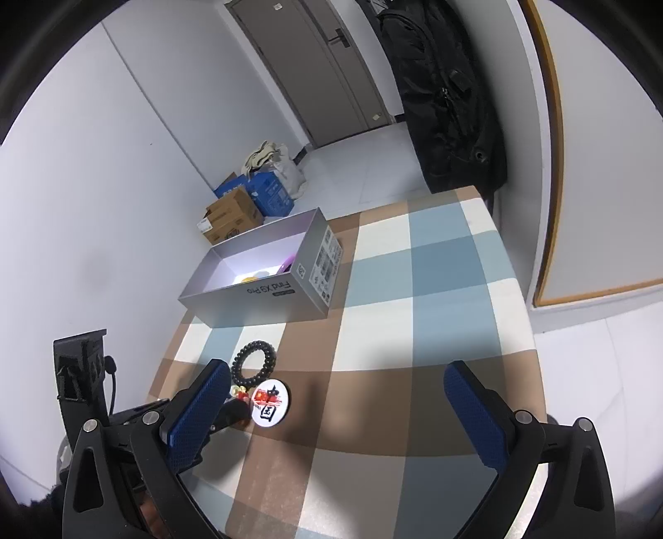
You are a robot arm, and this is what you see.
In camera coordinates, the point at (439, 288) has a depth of 20 cm.
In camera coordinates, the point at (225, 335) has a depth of 29 cm.
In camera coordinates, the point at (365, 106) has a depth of 194 cm.
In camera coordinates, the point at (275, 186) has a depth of 137 cm.
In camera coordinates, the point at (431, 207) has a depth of 27 cm.
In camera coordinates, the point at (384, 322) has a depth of 20 cm.
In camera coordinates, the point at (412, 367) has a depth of 17 cm.
